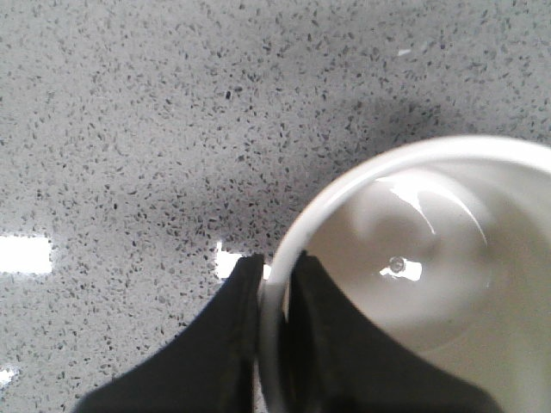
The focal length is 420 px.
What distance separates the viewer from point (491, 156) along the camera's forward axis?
0.335ft

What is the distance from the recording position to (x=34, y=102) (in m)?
0.200

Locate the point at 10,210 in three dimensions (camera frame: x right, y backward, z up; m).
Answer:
(-0.127, -0.204, -0.011)

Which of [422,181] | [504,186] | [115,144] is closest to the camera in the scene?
[504,186]

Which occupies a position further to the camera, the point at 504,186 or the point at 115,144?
the point at 115,144

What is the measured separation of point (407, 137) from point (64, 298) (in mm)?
174

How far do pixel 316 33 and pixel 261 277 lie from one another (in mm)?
119

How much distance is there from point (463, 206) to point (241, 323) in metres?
0.122

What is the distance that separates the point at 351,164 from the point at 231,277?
94mm

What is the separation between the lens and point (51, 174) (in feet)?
0.657

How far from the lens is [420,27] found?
17.6 centimetres

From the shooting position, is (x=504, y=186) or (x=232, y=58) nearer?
(x=504, y=186)

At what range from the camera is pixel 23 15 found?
0.199 meters

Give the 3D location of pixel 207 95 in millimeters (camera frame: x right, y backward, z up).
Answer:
(-31, -189, 41)

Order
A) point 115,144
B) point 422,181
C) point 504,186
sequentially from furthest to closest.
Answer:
point 115,144, point 422,181, point 504,186

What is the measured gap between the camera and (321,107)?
0.183 meters

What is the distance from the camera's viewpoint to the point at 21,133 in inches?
7.93

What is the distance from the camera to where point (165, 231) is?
19.4cm

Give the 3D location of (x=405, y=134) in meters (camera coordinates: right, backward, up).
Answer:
(0.055, -0.179, 0.022)

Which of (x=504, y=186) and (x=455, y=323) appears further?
(x=455, y=323)

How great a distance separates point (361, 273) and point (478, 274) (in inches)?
1.83

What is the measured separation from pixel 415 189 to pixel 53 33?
17.8cm

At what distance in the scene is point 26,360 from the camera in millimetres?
205
